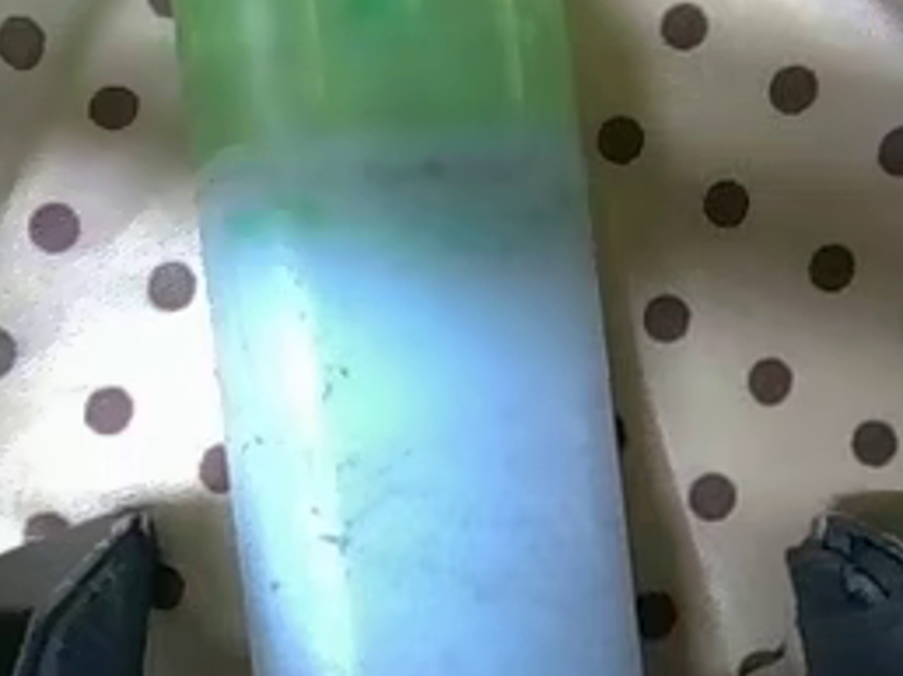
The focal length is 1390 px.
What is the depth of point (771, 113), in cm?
10.7
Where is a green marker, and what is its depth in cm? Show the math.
Location: (386, 299)
Opposite edges: (214, 333), (596, 286)
Apparent span = √((596 − 214)² + (333 − 286)²) = 385 px
True span ≈ 2.6 cm
Distance from the camera = focal length × true span ÷ apparent span = 1390 × 2.6 ÷ 385 = 9.4 cm
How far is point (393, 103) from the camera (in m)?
0.089
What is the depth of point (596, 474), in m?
0.094
